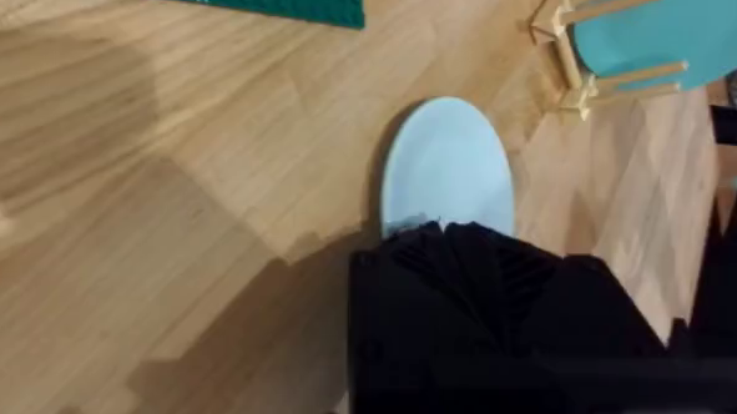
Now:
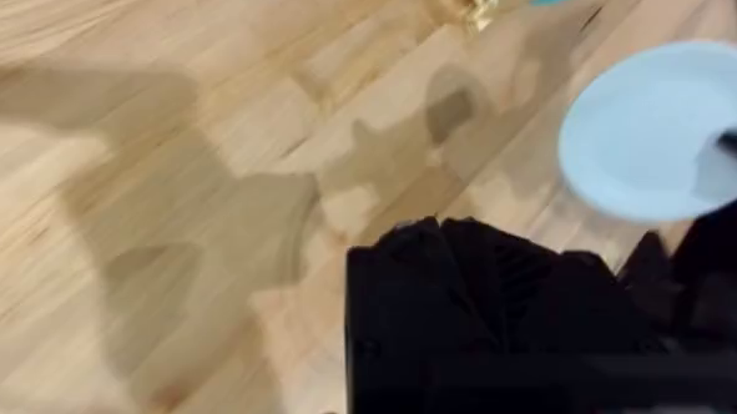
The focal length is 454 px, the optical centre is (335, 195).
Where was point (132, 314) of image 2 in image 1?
out of view
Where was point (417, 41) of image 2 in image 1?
[526, 138]
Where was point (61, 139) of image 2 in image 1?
out of view
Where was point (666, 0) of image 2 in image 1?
hidden
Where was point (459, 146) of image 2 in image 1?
hidden
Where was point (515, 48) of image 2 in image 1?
[593, 135]
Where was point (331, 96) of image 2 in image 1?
hidden
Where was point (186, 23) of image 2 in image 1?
[285, 141]
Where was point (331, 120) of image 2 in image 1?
hidden
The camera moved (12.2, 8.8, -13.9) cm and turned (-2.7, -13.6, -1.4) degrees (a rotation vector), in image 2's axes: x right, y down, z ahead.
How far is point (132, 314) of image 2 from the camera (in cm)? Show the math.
Same point in image 1: out of view, so can't triangulate
Depth by eye ≈ 30.1 cm
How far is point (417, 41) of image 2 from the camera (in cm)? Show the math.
Same point in image 1: (526, 138)
Lens distortion: small
With the camera's turn undone = (526, 138) rotated by (2.7, 13.6, 1.4) degrees = (674, 113)
Shift in x = 674 − 417 = 257 px
Pixels from centre = 674 − 335 = 339 px
Depth = (focal length × move right − pixels from centre × move ahead) ÷ shift = (454 × 12.2 − 339 × (-13.9)) ÷ 257 = (5538.8 − (-4712.1)) ÷ 257 = 10250.9 ÷ 257 = 39.9 cm
